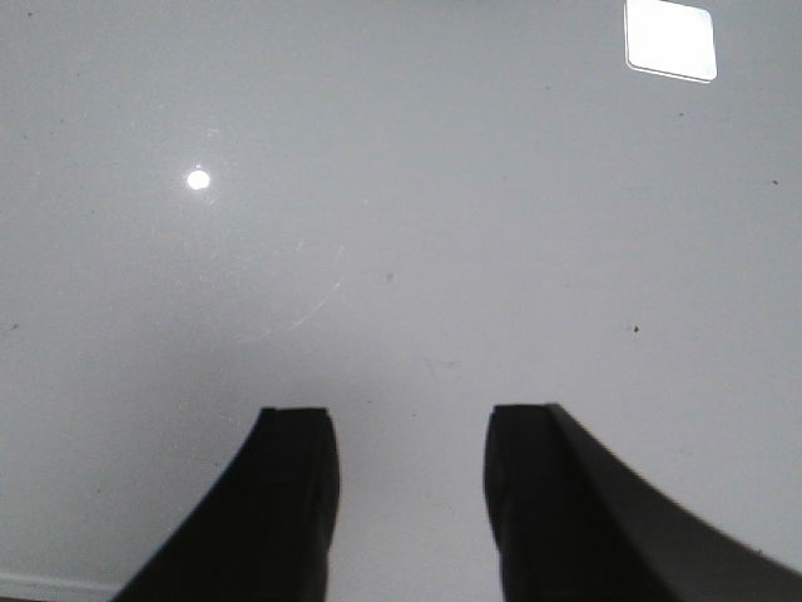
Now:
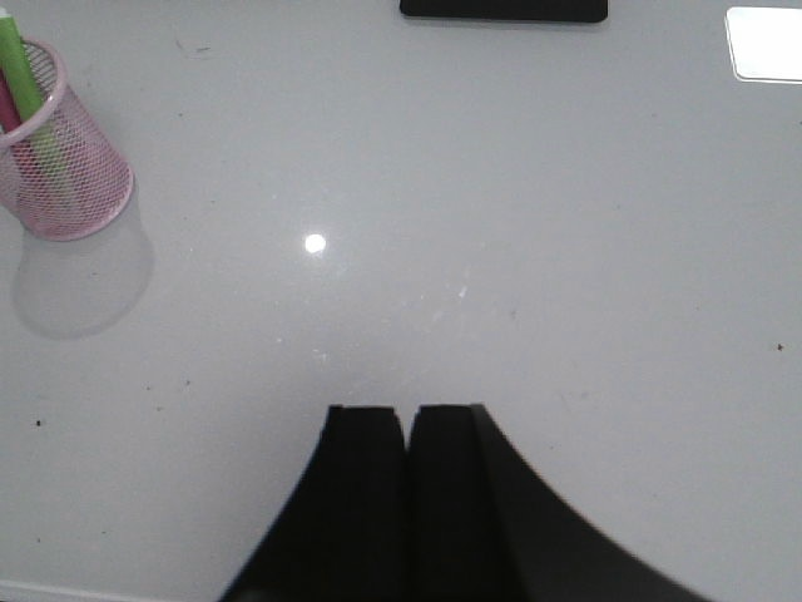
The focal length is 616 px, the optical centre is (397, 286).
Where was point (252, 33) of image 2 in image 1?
out of view
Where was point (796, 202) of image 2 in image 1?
[666, 193]
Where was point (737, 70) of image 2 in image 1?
[629, 58]
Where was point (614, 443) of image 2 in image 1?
[475, 413]
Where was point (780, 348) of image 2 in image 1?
[636, 330]
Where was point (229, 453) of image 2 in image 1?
[61, 407]
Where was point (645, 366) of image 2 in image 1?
[512, 340]
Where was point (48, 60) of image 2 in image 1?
out of view
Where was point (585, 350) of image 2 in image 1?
[457, 320]
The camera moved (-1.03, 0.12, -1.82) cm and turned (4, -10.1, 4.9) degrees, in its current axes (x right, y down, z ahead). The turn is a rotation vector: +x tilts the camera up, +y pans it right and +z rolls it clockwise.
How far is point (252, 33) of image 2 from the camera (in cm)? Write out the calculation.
Same point in image 1: out of view, so can't triangulate
Depth by eye ≈ 50.4 cm
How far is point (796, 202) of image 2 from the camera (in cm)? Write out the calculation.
Same point in image 1: (666, 193)
Lens distortion: small
With the camera's turn undone = (666, 193) rotated by (-4, 10.1, -4.9) degrees = (796, 200)
Disparity in y = 200 - 202 = -2 px, too small to triangulate
Depth by eye ≈ 39.8 cm
